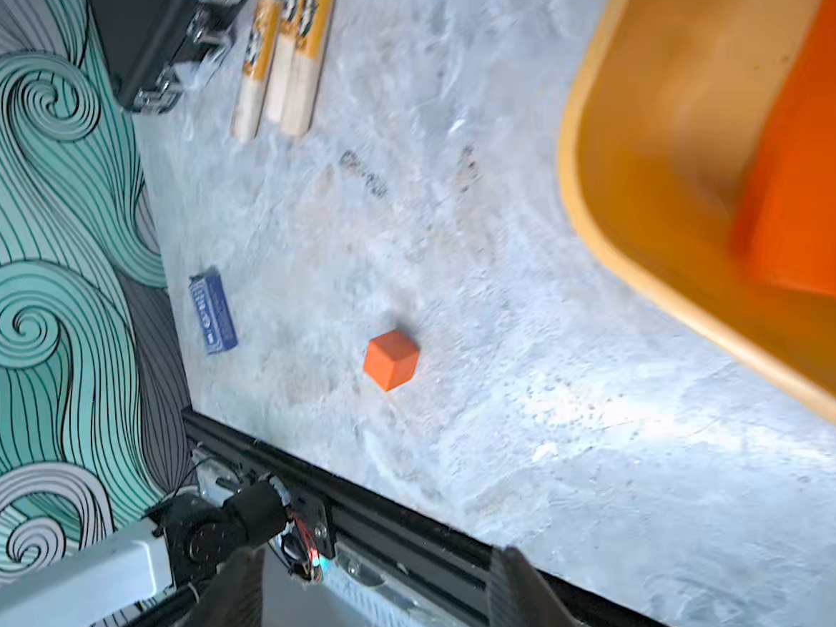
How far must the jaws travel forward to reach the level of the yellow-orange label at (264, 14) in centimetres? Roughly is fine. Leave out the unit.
40

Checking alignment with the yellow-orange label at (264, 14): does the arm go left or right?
left

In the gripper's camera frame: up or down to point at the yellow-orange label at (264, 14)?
up

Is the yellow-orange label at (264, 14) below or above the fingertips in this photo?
above

